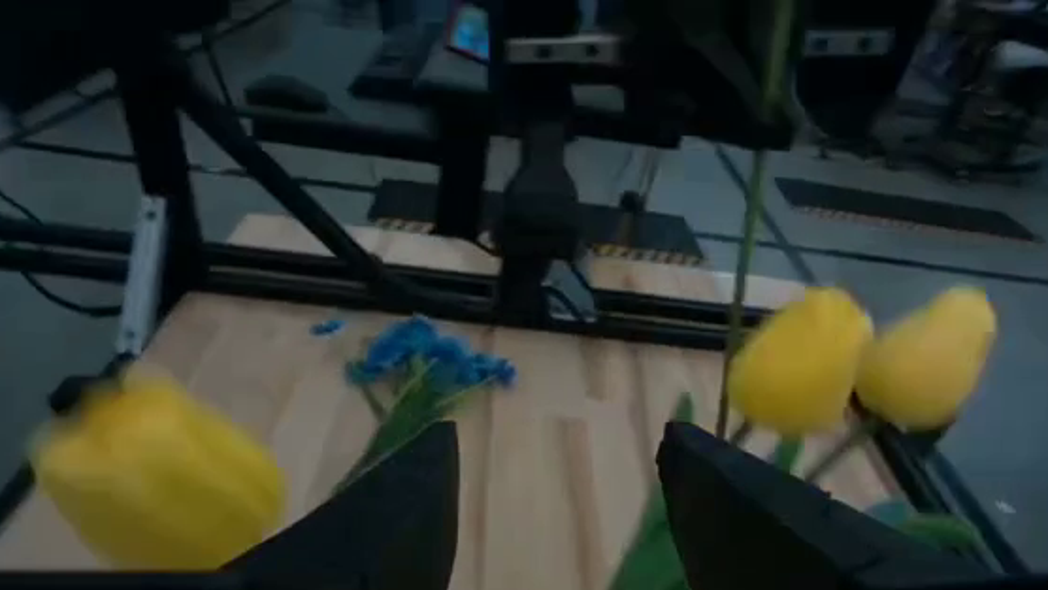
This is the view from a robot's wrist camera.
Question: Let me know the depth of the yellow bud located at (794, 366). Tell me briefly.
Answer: The estimated depth of the yellow bud located at (794, 366) from the camera is 0.17 m.

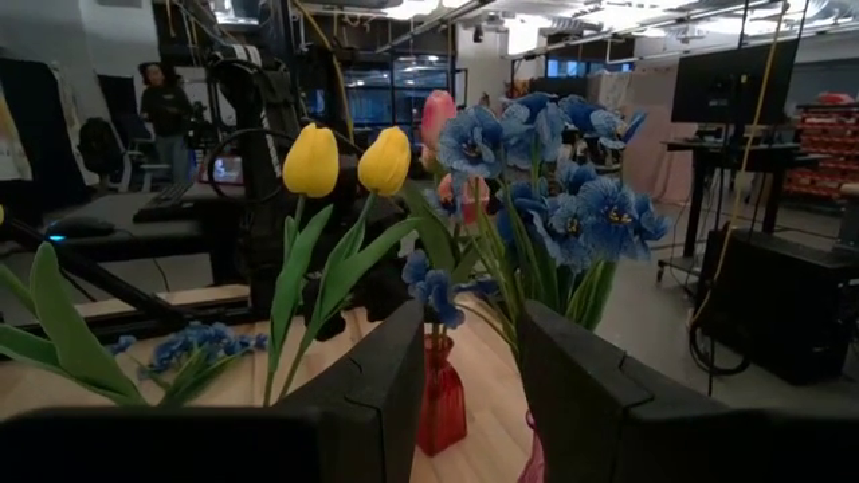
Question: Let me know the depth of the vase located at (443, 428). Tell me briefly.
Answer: The estimated depth of the vase located at (443, 428) from the camera is 0.43 m.

